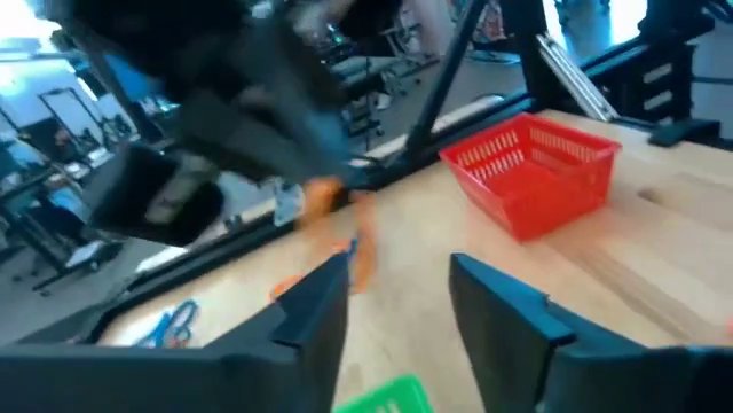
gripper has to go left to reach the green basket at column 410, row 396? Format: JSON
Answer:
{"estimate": false}
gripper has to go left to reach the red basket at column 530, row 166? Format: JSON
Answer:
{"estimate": false}
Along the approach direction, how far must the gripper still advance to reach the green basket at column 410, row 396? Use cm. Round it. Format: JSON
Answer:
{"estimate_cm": 5}
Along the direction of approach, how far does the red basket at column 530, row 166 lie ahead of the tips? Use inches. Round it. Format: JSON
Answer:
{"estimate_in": 13}
